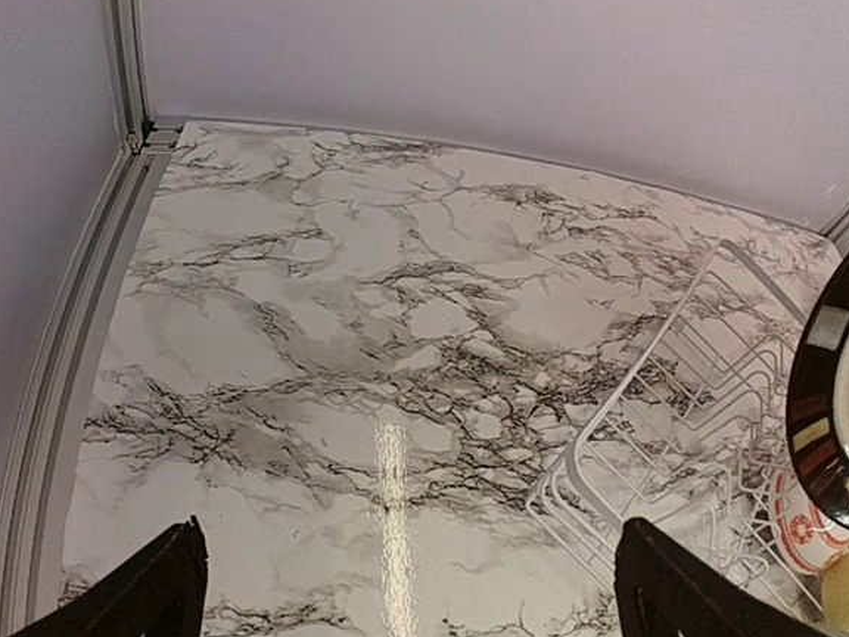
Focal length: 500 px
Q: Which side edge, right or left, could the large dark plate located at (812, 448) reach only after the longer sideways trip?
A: Left
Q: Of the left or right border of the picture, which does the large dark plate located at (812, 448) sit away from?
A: Left
